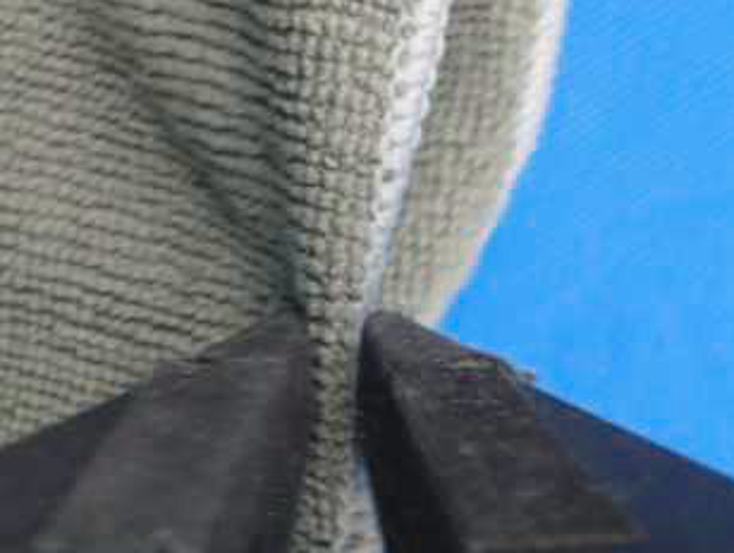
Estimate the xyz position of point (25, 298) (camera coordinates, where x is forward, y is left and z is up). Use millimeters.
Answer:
(177, 40, -3)

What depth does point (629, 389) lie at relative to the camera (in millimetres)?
190

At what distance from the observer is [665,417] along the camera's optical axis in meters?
0.192

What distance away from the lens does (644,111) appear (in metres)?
0.186

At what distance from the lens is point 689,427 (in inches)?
7.57

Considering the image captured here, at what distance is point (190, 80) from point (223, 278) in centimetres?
2.3

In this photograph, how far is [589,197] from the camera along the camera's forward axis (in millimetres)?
186

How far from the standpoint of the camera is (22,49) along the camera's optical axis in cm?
17.6

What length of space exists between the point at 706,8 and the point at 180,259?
70mm

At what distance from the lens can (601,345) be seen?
0.189 metres

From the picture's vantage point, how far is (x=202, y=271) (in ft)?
0.579

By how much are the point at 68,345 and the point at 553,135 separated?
0.063 m

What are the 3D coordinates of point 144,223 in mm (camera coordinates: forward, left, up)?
(177, 26, 6)

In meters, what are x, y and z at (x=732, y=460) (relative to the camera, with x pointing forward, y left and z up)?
(0.194, -0.046, -0.023)

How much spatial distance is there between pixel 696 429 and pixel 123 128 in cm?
8.0

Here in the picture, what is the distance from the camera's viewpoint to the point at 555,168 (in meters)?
0.185

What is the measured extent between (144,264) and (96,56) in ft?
0.081
